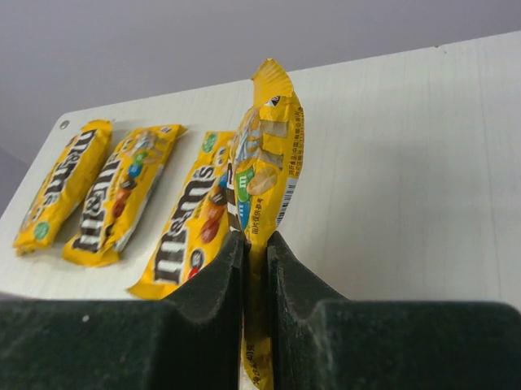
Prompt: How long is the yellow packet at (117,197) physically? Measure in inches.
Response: Maybe 4.6in.

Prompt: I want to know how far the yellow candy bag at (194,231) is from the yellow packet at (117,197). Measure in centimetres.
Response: Roughly 7.8cm in a straight line.

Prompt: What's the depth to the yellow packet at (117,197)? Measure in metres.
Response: 0.245m.

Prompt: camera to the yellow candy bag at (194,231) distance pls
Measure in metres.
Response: It's about 0.202m away.

